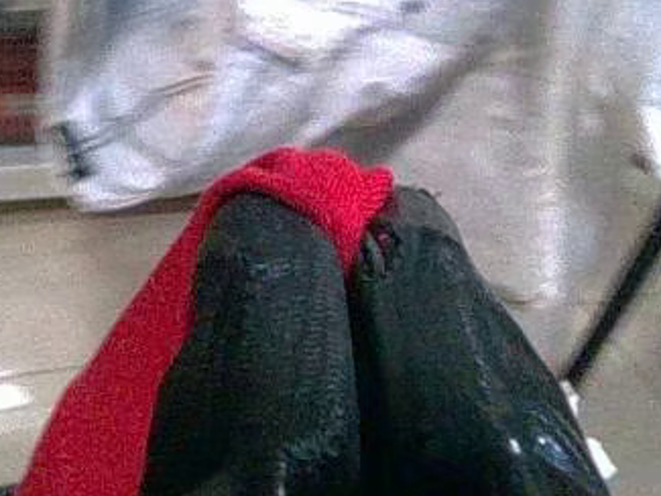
**what depth is the red cloth seen at x=304, y=183 at
Tell me briefly.**
I'd estimate 8.2 cm.

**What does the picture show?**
Two black gripper fingers with a red knitted cloth over one of them, in front of a shiny, wrinkled, silvery sheet.

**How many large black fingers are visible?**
Two

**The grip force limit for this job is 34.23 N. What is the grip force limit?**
34.23 N

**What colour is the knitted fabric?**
Red

**Based on this photo, what's the distance between point x=413, y=220 and the red cloth seen at x=304, y=183? Tell me briefly.**
It comes to 1.1 cm.

